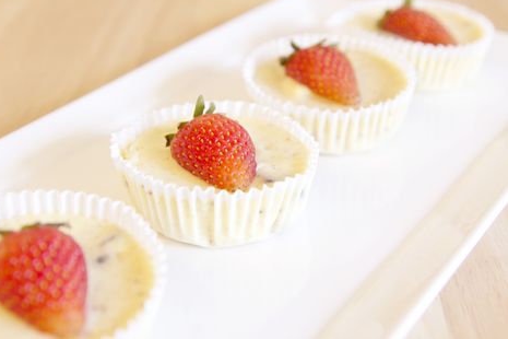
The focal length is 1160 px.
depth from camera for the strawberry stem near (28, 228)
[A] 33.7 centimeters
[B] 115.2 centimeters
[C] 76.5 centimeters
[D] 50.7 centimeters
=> [A]
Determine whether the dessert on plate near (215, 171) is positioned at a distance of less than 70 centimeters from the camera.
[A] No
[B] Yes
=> [B]
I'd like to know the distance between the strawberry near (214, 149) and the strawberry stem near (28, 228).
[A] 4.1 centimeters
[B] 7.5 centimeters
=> [B]
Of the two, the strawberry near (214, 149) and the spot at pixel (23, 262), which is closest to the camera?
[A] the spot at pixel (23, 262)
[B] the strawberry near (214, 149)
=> [A]
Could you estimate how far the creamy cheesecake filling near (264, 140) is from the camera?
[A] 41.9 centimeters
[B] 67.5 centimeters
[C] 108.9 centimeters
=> [A]
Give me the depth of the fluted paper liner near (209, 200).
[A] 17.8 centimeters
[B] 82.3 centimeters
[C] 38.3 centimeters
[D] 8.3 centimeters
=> [C]
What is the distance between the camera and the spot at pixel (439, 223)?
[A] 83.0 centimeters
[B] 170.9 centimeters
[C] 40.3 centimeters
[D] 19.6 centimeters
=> [C]
